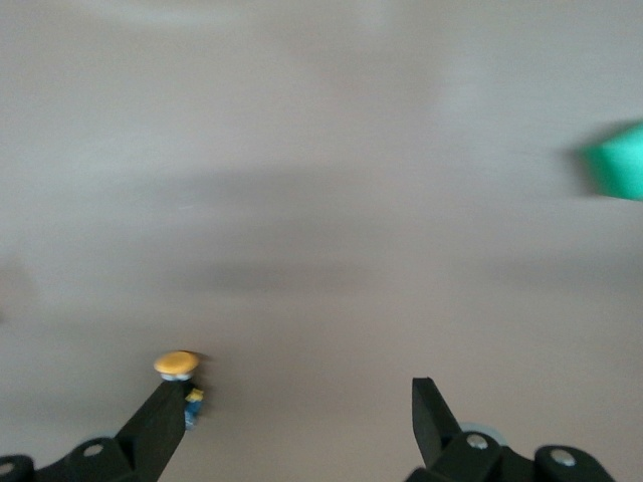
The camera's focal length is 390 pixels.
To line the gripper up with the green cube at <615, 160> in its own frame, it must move 10.6 centimetres up.
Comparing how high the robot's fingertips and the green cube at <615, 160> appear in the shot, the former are lower.
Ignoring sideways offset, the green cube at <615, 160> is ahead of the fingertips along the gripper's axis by 13.7 centimetres.
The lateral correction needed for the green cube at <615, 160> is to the right.
